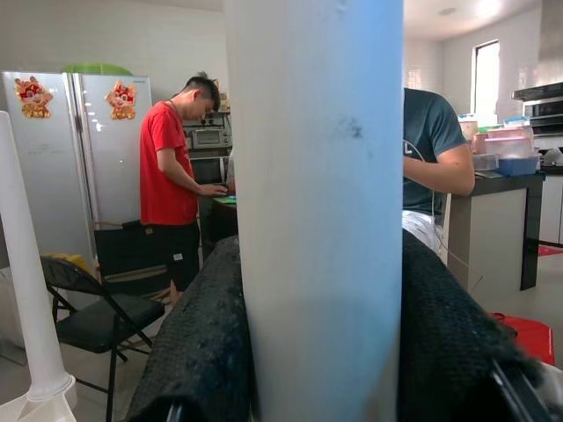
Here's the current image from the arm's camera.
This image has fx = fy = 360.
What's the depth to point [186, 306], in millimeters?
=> 65 millimeters.
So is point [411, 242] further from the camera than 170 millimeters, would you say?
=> No.
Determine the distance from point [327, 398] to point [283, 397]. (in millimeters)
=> 8 millimeters.
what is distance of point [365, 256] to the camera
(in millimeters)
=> 60 millimeters.
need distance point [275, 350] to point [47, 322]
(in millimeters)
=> 626 millimeters.
